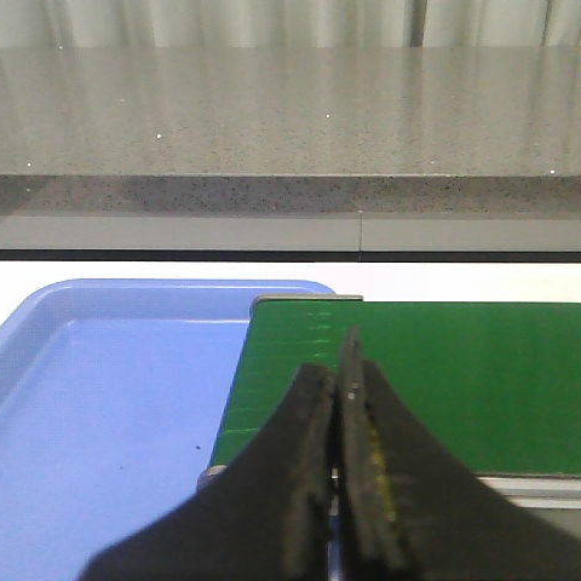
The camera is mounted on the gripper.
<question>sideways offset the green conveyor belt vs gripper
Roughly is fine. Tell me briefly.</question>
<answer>0.11 m right.</answer>
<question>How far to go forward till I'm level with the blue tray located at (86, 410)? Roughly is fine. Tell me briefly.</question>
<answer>Something like 0.26 m.</answer>
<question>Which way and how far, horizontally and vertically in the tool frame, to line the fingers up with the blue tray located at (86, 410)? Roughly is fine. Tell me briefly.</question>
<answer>It's 0.17 m left and 0.17 m down.</answer>
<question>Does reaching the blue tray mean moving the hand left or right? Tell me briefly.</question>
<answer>left</answer>
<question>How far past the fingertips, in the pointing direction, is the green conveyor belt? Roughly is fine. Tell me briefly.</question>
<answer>Approximately 0.20 m.</answer>
